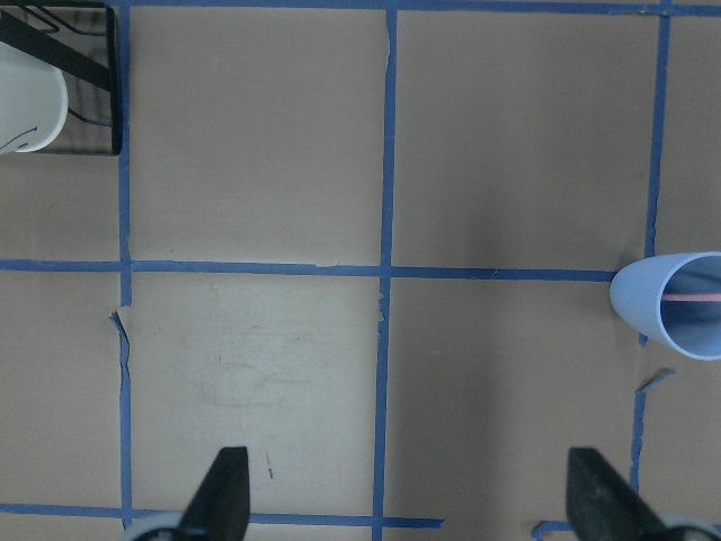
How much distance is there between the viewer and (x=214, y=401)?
1.606 ft

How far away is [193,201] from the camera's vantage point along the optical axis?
1.567ft

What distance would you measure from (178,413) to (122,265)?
0.147 meters

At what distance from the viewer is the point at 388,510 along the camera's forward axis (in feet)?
1.623

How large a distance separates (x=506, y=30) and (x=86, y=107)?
1.243 feet

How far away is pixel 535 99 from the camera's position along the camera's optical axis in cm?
46.8

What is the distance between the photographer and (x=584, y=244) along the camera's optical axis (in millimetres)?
477

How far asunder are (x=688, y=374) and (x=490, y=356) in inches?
7.30

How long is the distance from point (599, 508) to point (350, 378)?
14.61 inches

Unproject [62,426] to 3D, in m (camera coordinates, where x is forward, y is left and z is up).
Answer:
(0.493, 0.285, -0.146)

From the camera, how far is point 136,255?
0.482 metres

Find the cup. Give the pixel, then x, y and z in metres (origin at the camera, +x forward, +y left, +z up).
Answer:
[674, 304], at (0.474, -0.282, -0.029)

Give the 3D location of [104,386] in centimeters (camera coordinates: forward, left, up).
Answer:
(49.0, 24.3, -10.6)

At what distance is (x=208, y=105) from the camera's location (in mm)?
472

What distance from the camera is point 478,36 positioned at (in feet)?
1.525
